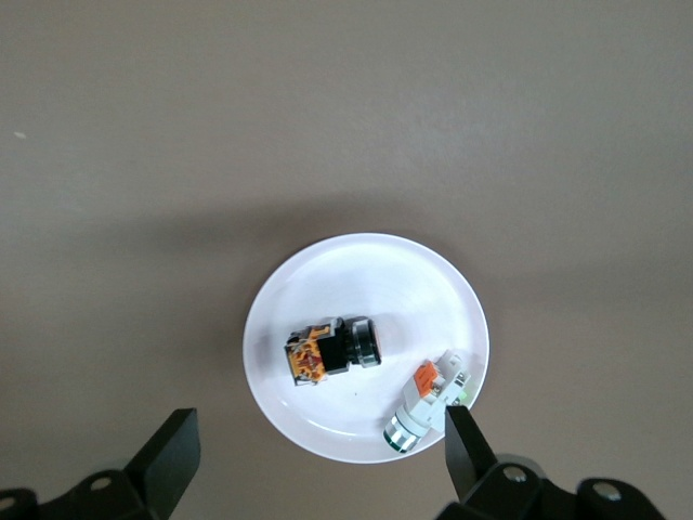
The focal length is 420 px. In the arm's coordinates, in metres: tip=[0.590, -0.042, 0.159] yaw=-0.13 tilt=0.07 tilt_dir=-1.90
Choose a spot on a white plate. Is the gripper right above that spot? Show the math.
White plate: at (386, 278)
Going straight down, the gripper lands at: (335, 301)
Offset right in the image ≈ 0.038 m
Offset up in the image ≈ 0.017 m
Image right, in the arm's axes = (cos(yaw), sin(yaw)) = (cos(-0.13), sin(-0.13)) = (0.992, -0.130)
Image up, in the arm's axes = (-sin(yaw), cos(yaw)) = (0.130, 0.992)
Move = offset right · image right + offset up · image up = 0.038 · (0.992, -0.130) + 0.017 · (0.130, 0.992) = (0.040, 0.012) m
New position = tip + move = (0.590, -0.042) + (0.040, 0.012) = (0.630, -0.030) m
Distance to move = √(0.040² + 0.012²) = 0.042 m
Lined up (within 0.02 m)? 0.042 ≥ 0.02, so no
